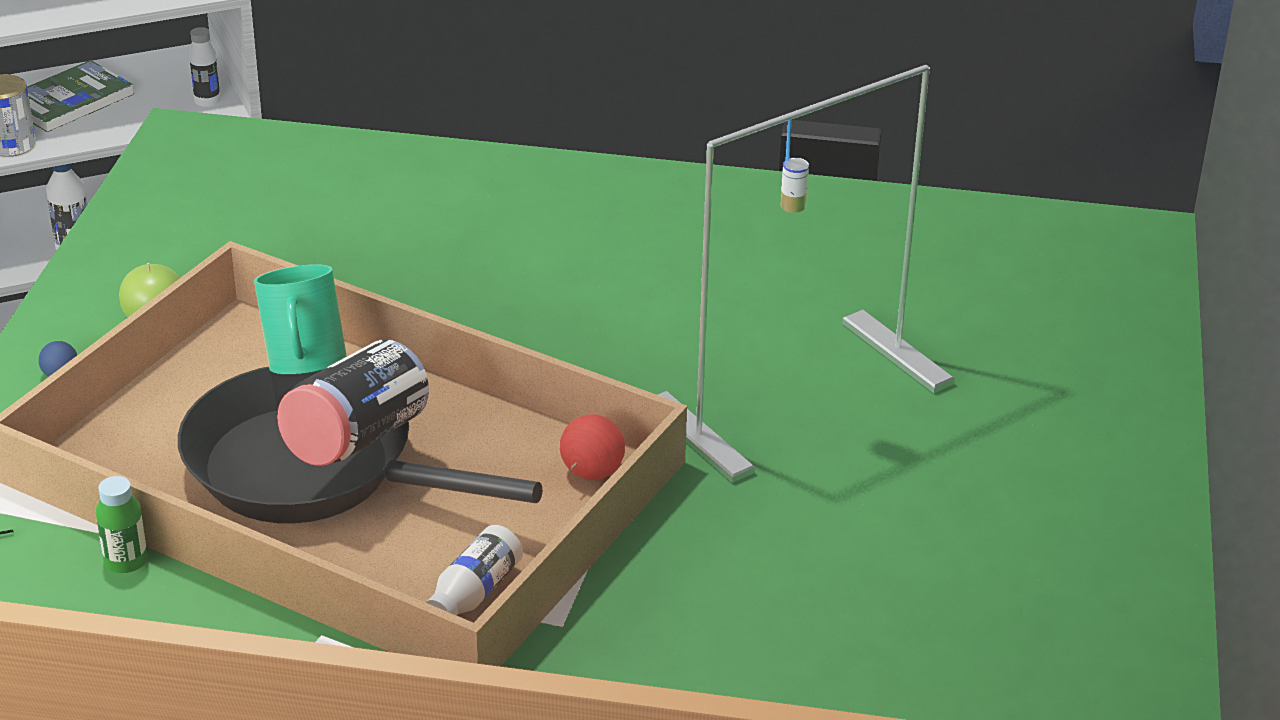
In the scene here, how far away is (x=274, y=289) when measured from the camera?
240.8 centimetres

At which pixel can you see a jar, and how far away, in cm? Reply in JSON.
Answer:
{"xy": [353, 403], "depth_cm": 226.9}

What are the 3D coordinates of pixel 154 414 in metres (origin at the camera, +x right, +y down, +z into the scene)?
(-0.526, 0.059, 2.476)

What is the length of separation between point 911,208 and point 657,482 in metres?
0.41

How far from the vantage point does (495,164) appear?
2910 millimetres

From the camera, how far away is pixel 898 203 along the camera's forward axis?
9.353 ft

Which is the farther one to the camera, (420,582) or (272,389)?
(272,389)

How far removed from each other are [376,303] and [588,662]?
0.55m

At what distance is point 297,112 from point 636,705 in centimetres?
313.7

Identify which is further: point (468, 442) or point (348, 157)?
point (348, 157)

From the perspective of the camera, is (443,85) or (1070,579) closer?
(1070,579)

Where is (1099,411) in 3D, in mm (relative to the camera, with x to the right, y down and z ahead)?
(505, 57, 2514)

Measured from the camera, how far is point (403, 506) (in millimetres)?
2358

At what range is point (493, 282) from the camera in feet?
8.85

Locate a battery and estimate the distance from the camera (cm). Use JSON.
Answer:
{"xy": [794, 185], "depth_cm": 231.2}

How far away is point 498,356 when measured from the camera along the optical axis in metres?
2.48

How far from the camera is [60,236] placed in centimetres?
373.7

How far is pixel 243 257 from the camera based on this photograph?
102.76 inches

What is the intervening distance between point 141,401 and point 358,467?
0.896ft
